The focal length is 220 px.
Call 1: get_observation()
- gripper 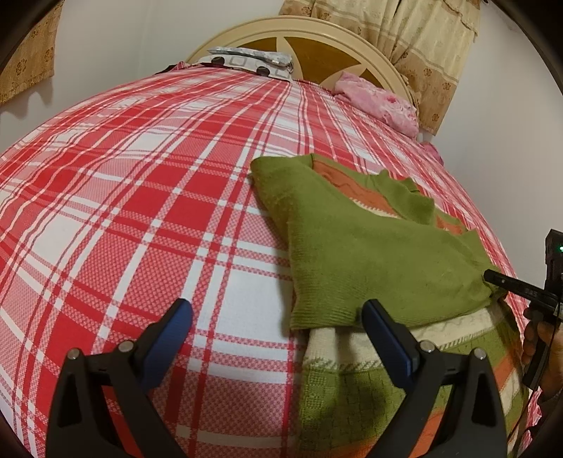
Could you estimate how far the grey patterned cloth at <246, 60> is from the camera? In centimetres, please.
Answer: 92.6 cm
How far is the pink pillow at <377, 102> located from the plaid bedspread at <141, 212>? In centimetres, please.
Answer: 133.4 cm
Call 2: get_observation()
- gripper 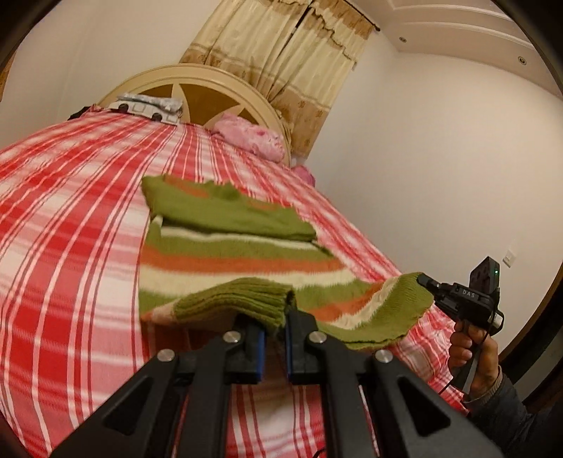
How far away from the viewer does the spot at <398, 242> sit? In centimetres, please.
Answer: 162.9 cm
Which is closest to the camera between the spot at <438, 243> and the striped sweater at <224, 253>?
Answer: the striped sweater at <224, 253>
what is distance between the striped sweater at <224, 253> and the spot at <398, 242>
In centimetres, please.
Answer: 172.5 cm
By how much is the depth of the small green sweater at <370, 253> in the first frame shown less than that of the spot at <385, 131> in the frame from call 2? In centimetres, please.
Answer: 164.1 cm
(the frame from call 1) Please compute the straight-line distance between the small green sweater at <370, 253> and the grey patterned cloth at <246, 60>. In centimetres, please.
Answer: 134.8 cm
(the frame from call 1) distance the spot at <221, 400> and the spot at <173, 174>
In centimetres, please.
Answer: 18.2 cm
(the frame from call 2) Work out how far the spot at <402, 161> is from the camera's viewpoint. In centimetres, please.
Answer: 163.0 cm
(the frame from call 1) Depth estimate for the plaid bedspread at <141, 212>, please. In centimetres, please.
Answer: 13.9 cm
